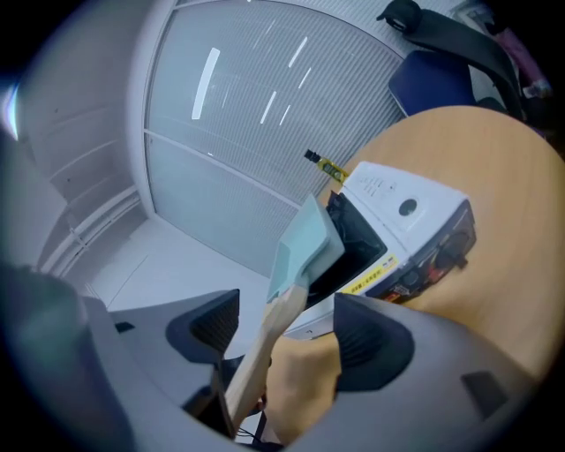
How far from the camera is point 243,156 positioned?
2.597 ft

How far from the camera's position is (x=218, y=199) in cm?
103.3

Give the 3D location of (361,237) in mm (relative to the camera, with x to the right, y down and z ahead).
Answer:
(107, 17, 168)

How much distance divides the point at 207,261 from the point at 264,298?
80.9 centimetres

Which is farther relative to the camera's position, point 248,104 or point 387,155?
point 248,104

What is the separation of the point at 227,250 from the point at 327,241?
1.49 meters

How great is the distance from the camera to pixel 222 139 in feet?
2.41

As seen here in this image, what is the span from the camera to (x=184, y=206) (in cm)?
116.8

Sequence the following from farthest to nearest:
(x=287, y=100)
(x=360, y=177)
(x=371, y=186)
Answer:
(x=287, y=100) → (x=360, y=177) → (x=371, y=186)

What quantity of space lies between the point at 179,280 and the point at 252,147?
5.064ft

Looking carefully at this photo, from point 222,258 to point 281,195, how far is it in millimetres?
1146

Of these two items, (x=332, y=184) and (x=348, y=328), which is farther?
(x=332, y=184)

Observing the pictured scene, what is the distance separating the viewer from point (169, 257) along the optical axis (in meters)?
1.30

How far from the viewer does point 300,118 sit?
600 mm

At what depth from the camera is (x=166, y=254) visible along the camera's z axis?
4.282ft

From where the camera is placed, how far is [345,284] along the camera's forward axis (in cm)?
15.4

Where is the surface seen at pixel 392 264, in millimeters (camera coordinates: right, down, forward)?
(105, 39, 105)
